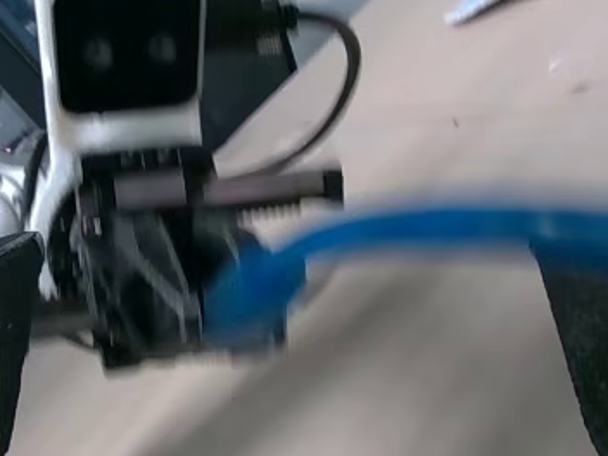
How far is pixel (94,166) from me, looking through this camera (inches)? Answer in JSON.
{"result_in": 7.3}
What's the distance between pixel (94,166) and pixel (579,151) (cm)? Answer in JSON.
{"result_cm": 22.2}
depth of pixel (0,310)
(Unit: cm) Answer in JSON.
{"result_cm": 8.2}
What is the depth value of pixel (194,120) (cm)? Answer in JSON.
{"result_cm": 20.5}
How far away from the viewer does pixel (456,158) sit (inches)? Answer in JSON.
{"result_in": 15.0}
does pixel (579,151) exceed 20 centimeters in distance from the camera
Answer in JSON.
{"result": true}
